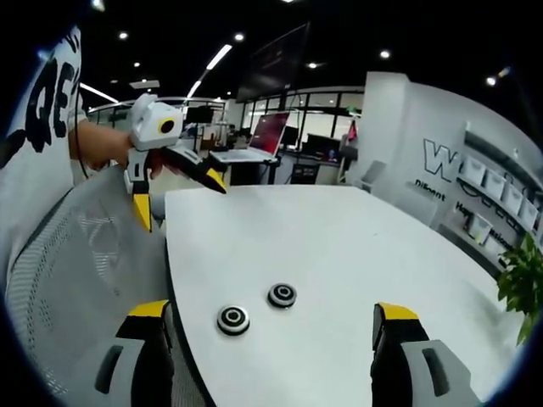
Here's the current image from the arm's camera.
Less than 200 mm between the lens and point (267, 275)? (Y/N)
N.
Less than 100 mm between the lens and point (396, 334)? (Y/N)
Y.
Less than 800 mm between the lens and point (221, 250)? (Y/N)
Y.
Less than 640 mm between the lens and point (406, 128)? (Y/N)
N.
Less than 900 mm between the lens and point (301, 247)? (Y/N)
Y.
